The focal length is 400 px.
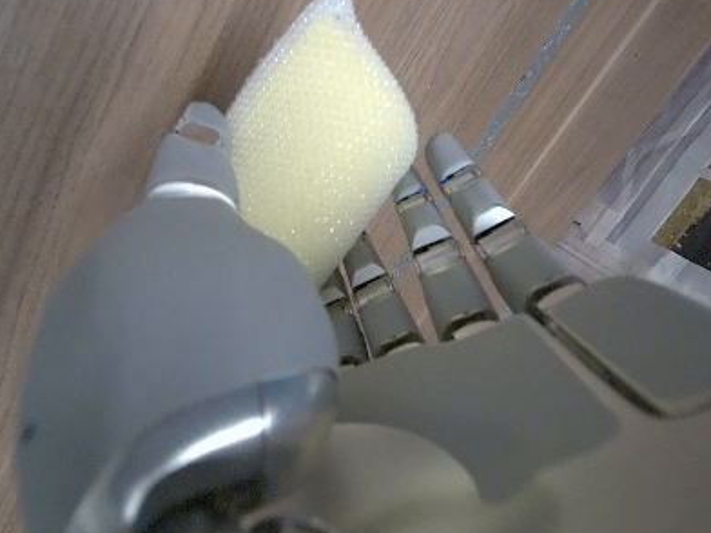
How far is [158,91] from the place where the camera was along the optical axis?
19.8 cm

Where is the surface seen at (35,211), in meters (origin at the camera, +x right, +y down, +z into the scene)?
(-0.165, -0.026, 0.195)

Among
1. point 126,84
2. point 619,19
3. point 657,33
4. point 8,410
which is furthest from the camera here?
point 657,33

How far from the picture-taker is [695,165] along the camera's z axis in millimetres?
495

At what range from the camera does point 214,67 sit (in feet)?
0.68

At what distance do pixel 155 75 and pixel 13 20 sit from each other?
0.185ft

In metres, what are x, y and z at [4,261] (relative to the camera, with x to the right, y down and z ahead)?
(-0.185, -0.002, 0.199)

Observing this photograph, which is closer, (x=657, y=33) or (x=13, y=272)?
(x=13, y=272)

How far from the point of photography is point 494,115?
35.4cm

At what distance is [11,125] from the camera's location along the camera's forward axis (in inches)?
6.74

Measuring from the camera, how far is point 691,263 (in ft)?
1.54

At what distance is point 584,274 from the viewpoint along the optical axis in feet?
1.75

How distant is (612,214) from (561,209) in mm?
71

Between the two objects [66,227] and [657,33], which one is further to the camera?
[657,33]

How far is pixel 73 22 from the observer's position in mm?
165

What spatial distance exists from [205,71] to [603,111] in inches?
16.82

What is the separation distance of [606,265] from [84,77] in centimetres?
55.9
